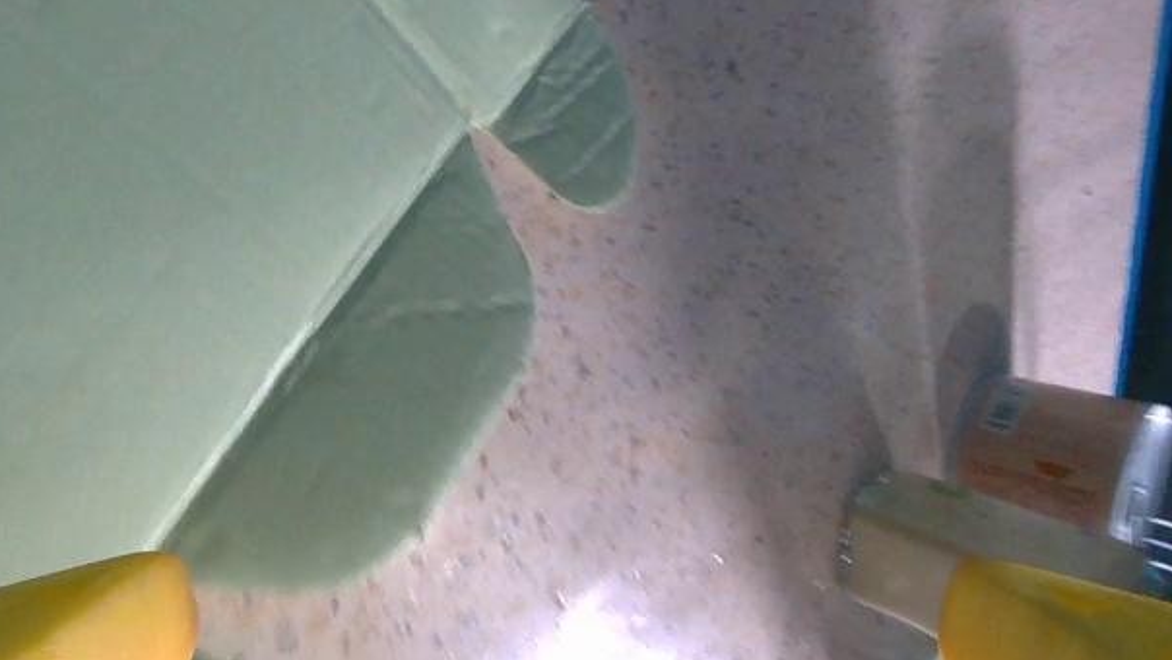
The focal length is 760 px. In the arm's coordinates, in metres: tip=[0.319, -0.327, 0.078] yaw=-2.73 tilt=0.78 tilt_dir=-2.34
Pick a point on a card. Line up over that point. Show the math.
Card: at (185, 185)
Where the gripper would land: (333, 455)
Error right in the image ≈ -0.022 m
Error up in the image ≈ 0.050 m
Image right, in the arm's axes = (cos(yaw), sin(yaw)) = (cos(-2.73), sin(-2.73)) = (-0.916, -0.400)
Image up, in the arm's axes = (-sin(yaw), cos(yaw)) = (0.400, -0.916)
Move = error right × image right + error up × image up = -0.022 × (-0.916, -0.400) + 0.050 × (0.400, -0.916) = (0.040, -0.037) m
Goal = tip + move = (0.319, -0.327) + (0.040, -0.037) = (0.359, -0.364) m
Length of the move = √(0.040² + (-0.037)²) = 0.054 m
Lined up before the move (within 0.02 m)? 0.054 ≥ 0.02, so no
